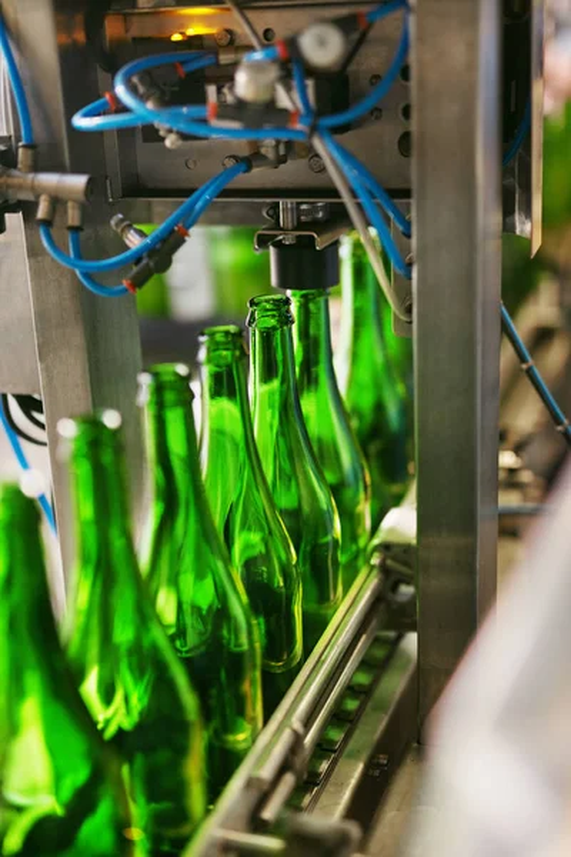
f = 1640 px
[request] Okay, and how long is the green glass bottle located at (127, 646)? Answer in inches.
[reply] 10.6 inches
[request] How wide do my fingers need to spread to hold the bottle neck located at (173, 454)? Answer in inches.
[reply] 1.2 inches
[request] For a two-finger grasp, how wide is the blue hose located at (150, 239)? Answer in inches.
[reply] 0.3 inches
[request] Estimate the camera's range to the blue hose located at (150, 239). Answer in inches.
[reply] 42.9 inches
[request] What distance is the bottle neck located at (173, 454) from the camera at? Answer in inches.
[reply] 40.1 inches
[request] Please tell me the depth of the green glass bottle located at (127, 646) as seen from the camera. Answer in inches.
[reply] 40.1 inches
